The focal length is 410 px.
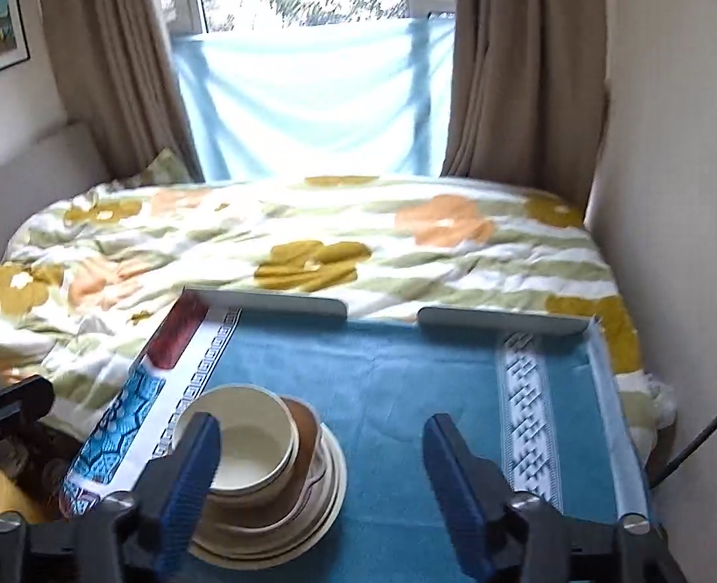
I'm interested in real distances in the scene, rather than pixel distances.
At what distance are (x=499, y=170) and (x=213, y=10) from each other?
52.73 inches

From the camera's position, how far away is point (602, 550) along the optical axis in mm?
63

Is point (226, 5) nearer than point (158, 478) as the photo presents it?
No

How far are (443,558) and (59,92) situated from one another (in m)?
2.105

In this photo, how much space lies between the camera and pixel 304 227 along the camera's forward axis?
3.850 ft

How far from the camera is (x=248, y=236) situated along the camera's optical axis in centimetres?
117.2

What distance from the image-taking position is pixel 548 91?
1207 millimetres

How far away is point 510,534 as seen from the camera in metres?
0.072

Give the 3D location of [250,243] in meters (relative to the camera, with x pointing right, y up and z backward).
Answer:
(-0.304, 0.138, -1.123)

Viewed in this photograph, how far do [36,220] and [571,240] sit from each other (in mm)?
1767

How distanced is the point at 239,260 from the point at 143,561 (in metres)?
1.040

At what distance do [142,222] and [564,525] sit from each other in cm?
142.4

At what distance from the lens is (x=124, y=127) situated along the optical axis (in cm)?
152.6

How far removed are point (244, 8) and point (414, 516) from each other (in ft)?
5.830

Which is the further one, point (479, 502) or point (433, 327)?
point (433, 327)

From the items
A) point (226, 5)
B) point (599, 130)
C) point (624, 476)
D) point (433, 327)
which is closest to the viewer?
point (624, 476)

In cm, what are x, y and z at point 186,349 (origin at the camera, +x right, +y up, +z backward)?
(-25.5, -8.5, -56.3)

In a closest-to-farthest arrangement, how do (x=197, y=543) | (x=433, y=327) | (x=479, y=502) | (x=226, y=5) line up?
1. (x=479, y=502)
2. (x=197, y=543)
3. (x=433, y=327)
4. (x=226, y=5)

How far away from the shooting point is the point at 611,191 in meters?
1.141

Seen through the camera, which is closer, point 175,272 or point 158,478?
point 158,478

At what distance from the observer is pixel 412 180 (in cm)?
133.9

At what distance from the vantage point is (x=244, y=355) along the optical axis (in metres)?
0.551

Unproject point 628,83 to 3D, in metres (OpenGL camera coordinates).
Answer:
(0.839, 0.643, -0.918)
